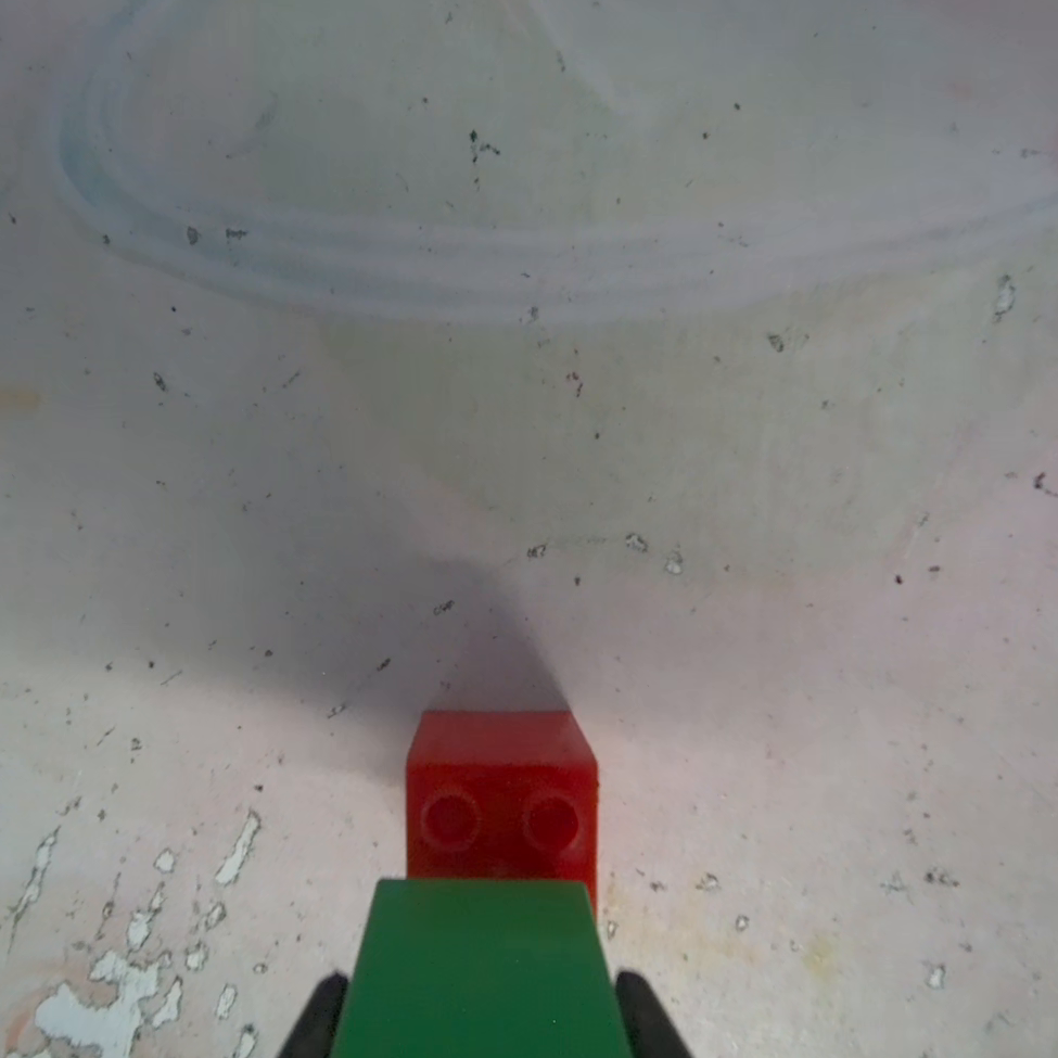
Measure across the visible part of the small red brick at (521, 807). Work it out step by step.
True size ~ 3.0 cm
Edges: (406, 807), (597, 807)
Size in pixels = 597 - 406 = 191 px
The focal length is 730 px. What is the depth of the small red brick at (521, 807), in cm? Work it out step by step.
Distance = focal length * true size / size in pixels = 730 * 3.0 / 191 = 11.5 cm
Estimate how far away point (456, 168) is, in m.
0.15
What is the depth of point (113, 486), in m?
0.16
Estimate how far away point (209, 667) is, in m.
0.16
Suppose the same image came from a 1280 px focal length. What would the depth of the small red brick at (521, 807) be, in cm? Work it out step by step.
Distance = focal length * true size / size in pixels = 1280 * 3.0 / 191 = 20.1 cm
